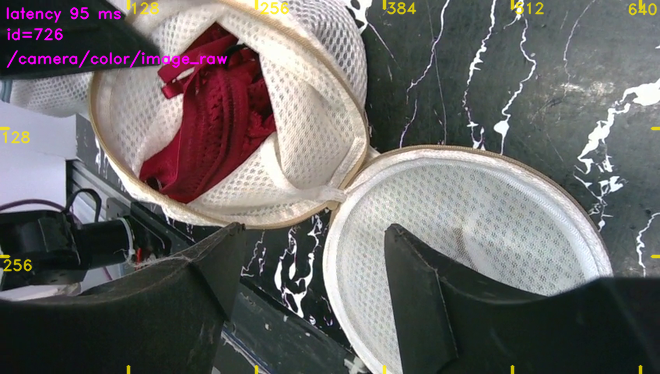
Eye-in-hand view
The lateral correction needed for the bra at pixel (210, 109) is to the left.
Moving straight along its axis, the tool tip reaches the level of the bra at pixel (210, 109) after 6.5 cm.
